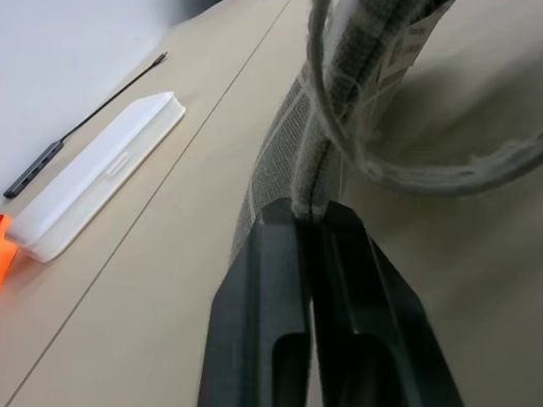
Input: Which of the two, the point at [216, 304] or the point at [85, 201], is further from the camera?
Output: The point at [85, 201], by depth.
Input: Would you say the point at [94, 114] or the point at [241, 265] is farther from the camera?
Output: It would be the point at [94, 114].
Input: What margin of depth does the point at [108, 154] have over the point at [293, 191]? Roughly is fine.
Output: It's 267 mm farther away.
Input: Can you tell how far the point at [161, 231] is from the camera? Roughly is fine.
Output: Close to 266 mm.
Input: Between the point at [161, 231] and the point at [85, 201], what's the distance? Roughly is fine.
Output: It comes to 104 mm.
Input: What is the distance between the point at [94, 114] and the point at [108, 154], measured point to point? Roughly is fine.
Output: I get 374 mm.
